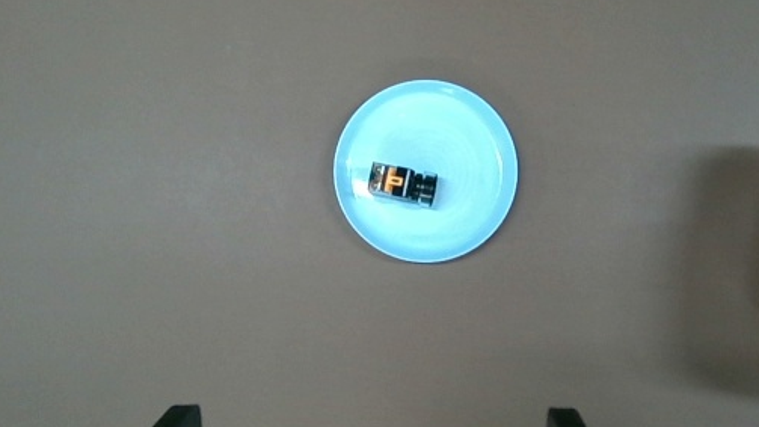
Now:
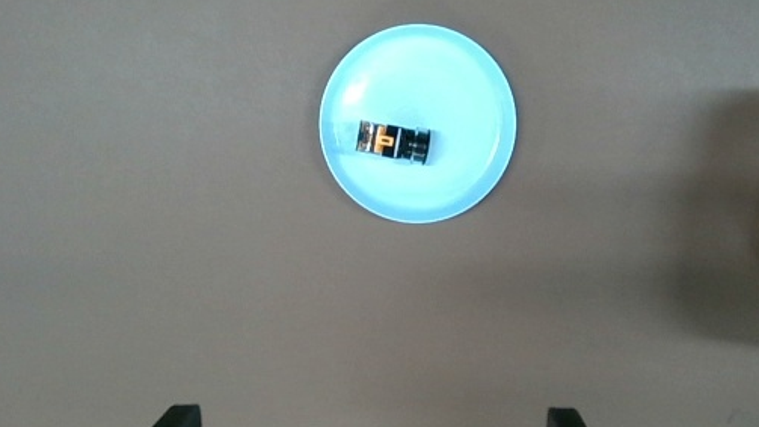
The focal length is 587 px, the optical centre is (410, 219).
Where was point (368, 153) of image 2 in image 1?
[379, 192]
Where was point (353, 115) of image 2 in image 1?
[366, 160]
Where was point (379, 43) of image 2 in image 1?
[391, 96]
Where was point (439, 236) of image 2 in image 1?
[445, 278]
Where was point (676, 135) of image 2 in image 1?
[669, 185]
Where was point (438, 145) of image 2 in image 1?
[444, 190]
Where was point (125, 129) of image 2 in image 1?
[153, 169]
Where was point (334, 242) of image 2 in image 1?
[342, 281]
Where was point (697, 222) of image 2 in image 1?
[696, 270]
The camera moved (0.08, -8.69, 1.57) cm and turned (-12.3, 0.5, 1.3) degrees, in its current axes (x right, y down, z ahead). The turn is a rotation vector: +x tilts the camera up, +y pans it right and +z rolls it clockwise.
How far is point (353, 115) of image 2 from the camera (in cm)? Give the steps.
Same point in image 1: (366, 160)
Lens distortion: small
Corrected for the turn = (366, 160) rotated by (12.3, -0.5, -1.3) degrees = (356, 29)
Parallax in y = 29 - 115 = -86 px
Pixels from centre = 29 - 219 = -190 px
Depth = (focal length * move down - pixels from centre * move ahead) / parallax = (587 * (-8.69) - (-190) * 1.57) / (-86) = (-5101.03 - (-298.3)) / (-86) = -4802.73 / (-86) = 55.8 cm
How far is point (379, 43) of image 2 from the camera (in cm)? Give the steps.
Same point in image 1: (391, 96)
Lens distortion: small
Corrected for the turn = (391, 96) rotated by (12.3, -0.5, -1.3) degrees = (380, -43)
Parallax in y = -43 - 43 = -86 px
Pixels from centre = -43 - 219 = -262 px
Depth = (focal length * move down - pixels from centre * move ahead) / parallax = (587 * (-8.69) - (-262) * 1.57) / (-86) = (-5101.03 - (-411.34)) / (-86) = -4689.69 / (-86) = 54.5 cm
